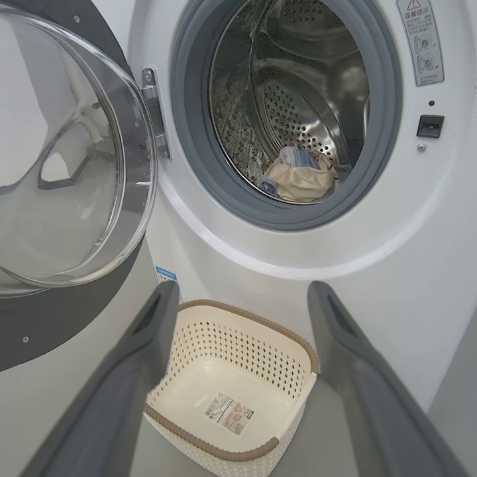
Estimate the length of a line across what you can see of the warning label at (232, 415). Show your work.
Physical size ≈ 7.0 cm
Edge pixels: (211, 402), (247, 424)
Apparent size = √((247 - 211)² + (424 - 402)²) = 42 px
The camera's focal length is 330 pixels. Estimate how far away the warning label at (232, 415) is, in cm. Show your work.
Depth = focal length · physical size / apparent size = 330 · 7.0 / 42 = 55.0 cm
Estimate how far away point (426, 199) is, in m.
0.342
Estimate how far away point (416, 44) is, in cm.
28.7
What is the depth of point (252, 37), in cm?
65.2
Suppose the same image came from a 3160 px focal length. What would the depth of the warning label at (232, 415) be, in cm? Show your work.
Depth = focal length · physical size / apparent size = 3160 · 7.0 / 42 = 526.7 cm
